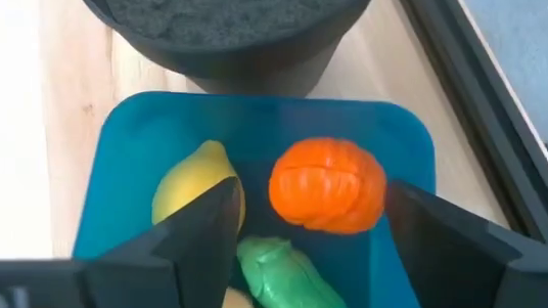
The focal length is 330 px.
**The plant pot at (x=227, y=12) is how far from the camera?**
118 millimeters, roughly.

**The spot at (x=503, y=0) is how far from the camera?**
199 millimeters, roughly.

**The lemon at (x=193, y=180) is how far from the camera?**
149 millimeters, roughly.

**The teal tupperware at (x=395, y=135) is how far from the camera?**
134 millimeters, roughly.

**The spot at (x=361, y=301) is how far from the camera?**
168 millimeters, roughly.

